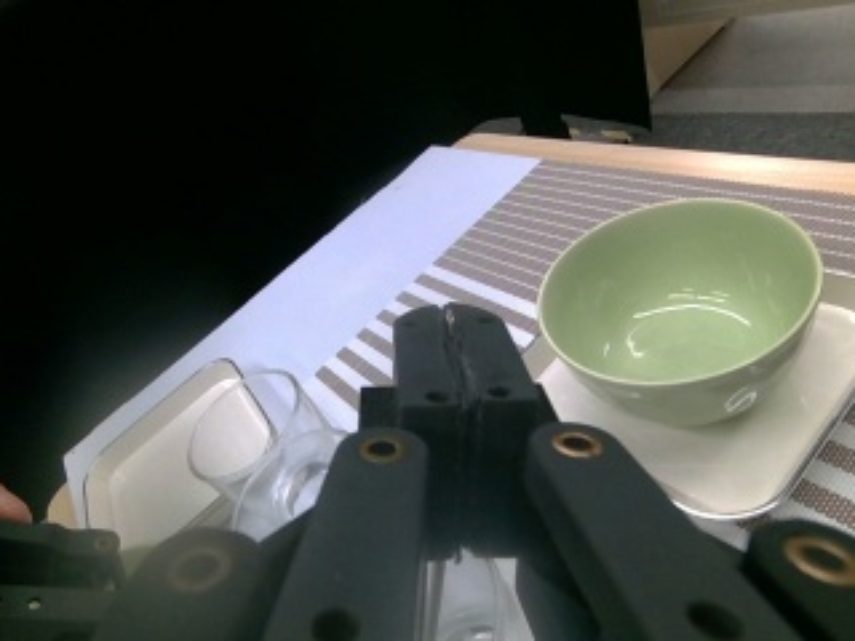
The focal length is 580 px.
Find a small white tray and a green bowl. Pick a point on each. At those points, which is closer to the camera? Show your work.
Small white tray: pixel (728, 466), depth ≈ 26.1 cm
Green bowl: pixel (682, 292), depth ≈ 31.5 cm
Depths: 26.1 < 31.5
Closer to the camera: small white tray
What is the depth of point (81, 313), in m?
1.206
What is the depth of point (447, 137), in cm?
165.6
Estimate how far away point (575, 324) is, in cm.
31.2
